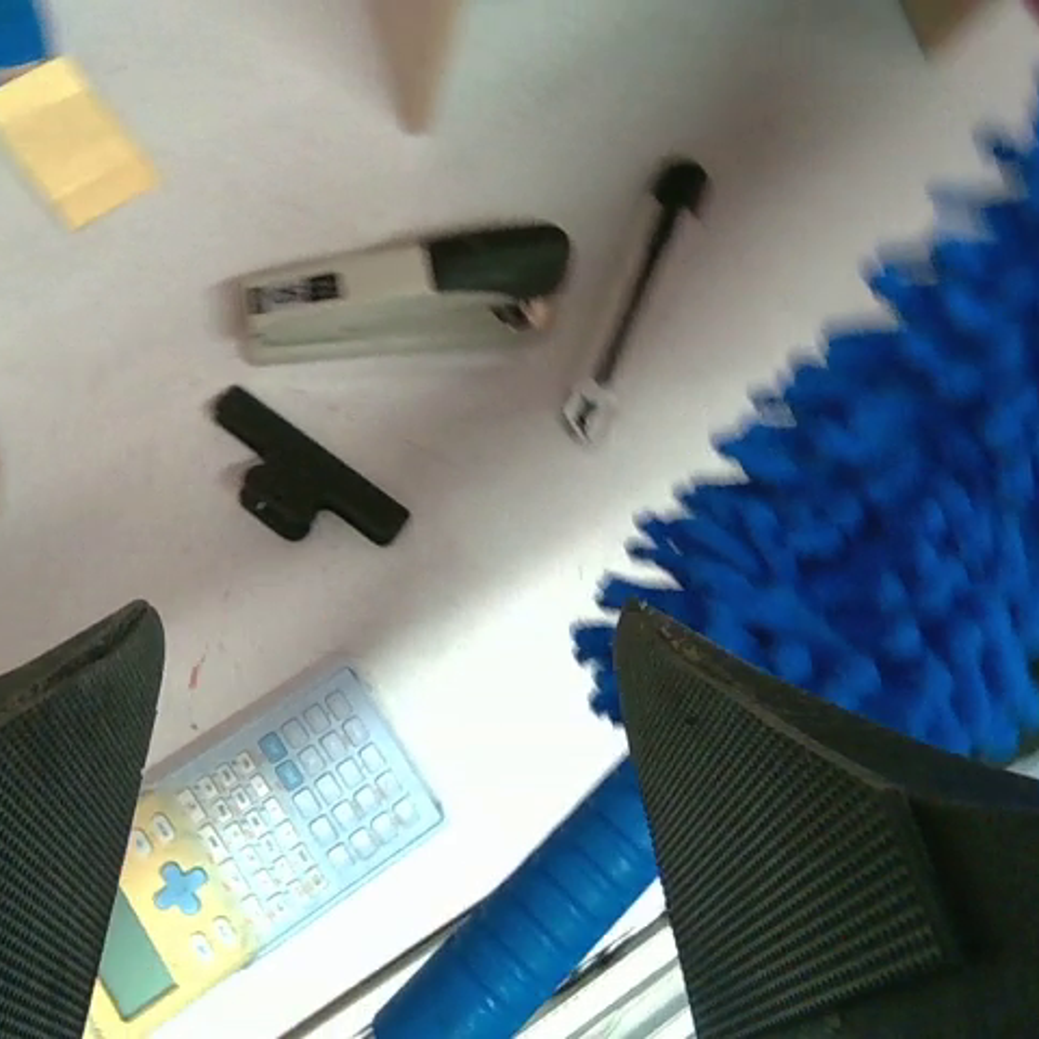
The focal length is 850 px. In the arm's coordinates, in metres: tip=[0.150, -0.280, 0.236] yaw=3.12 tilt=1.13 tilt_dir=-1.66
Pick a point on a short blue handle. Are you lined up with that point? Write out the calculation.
Short blue handle: pixel (542, 921)
Spot straight below the gripper: (312, 687)
Offset right in the image ≈ 0.042 m
Offset up in the image ≈ -0.060 m
Image right, in the arm's axes = (cos(yaw), sin(yaw)) = (cos(3.12), sin(3.12)) = (-1.000, 0.022)
Image up, in the arm's axes = (-sin(yaw), cos(yaw)) = (-0.022, -1.000)
Move = offset right × image right + offset up × image up = 0.042 × (-1.000, 0.022) + (-0.060) × (-0.022, -1.000) = (-0.041, 0.061) m
New position = tip + move = (0.150, -0.280) + (-0.041, 0.061) = (0.109, -0.219) m
Length of the move = √((-0.041)² + 0.061²) = 0.073 m
Lined up (within 0.02 m)? 0.073 ≥ 0.02, so no
